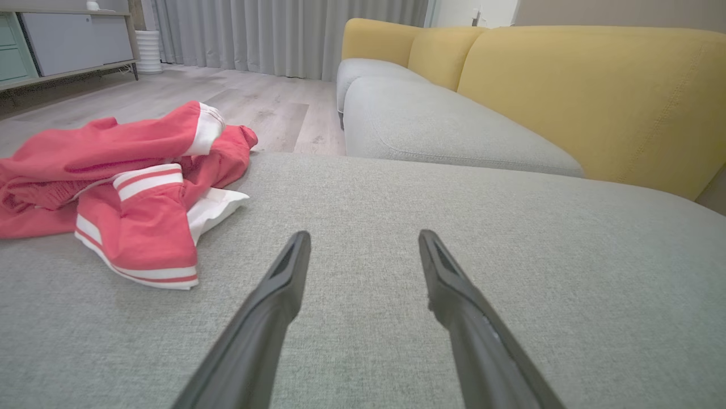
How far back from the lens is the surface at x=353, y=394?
146 mm
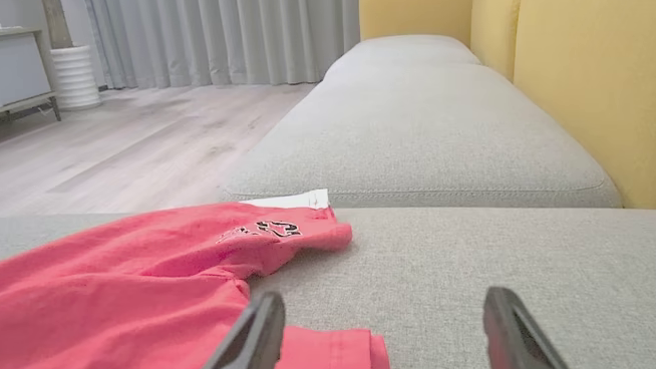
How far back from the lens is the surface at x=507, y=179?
626 mm
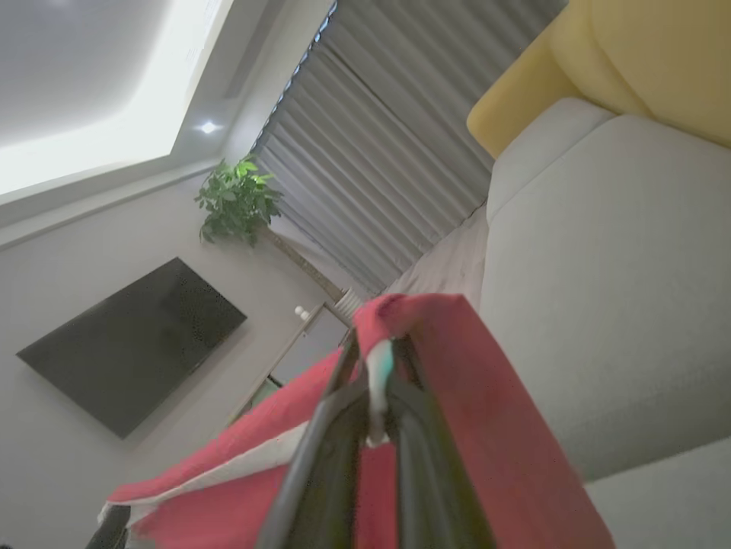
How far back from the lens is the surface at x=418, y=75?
3308 mm
